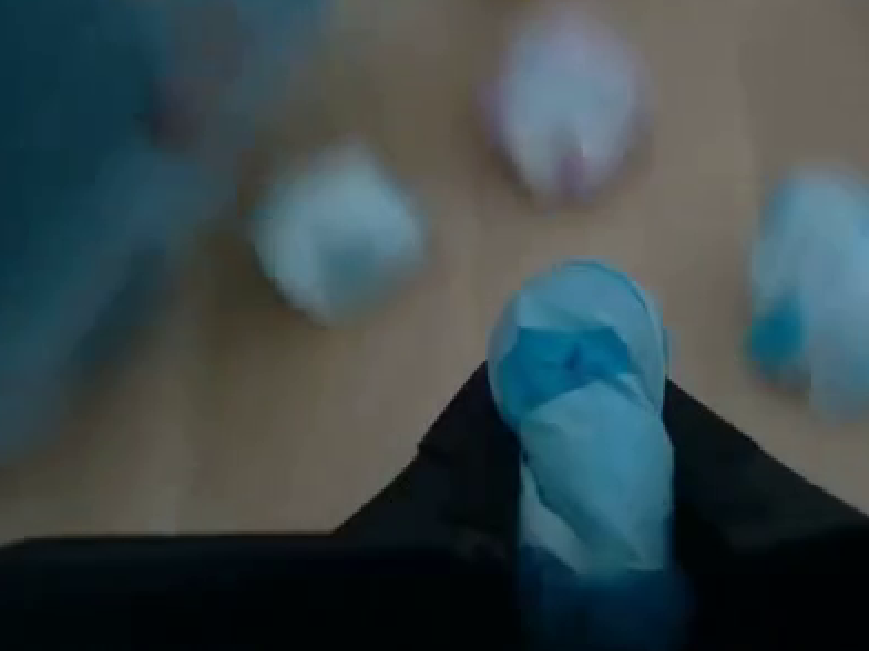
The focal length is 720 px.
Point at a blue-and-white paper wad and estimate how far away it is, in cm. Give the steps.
Location: (579, 417)
Endpoints: (521, 468), (673, 456)
Span in pixels = √((673 − 521)² + (468 − 456)²) = 152 px
Real span ≈ 1.5 cm
Distance from the camera = focal length × real span ÷ span in pixels = 720 × 1.5 ÷ 152 = 7.1 cm
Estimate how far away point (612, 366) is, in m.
0.075
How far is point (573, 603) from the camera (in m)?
0.064
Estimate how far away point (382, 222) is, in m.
0.226
